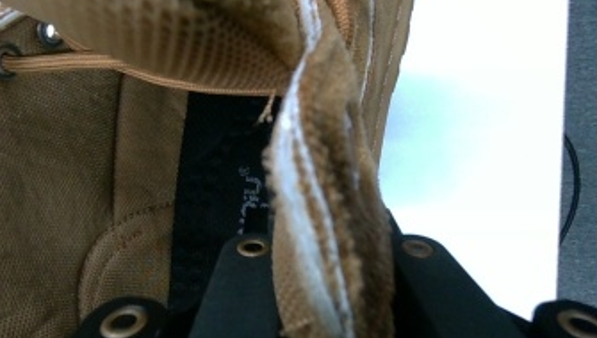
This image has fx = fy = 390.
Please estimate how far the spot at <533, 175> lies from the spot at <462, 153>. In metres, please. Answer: 0.061 metres
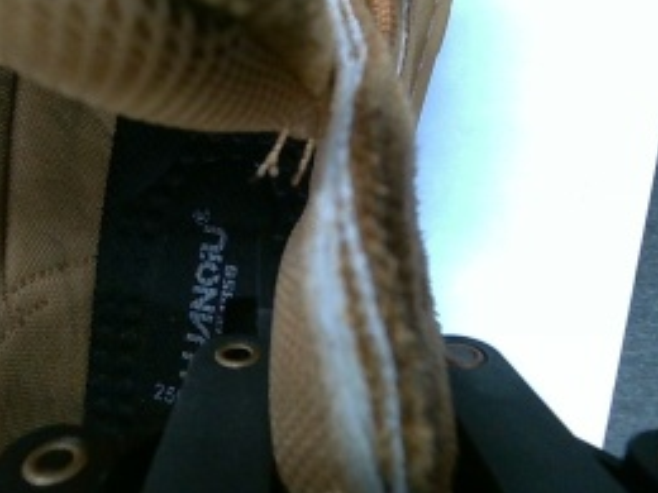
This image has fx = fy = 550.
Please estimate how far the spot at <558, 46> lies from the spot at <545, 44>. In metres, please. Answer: 0.005 metres
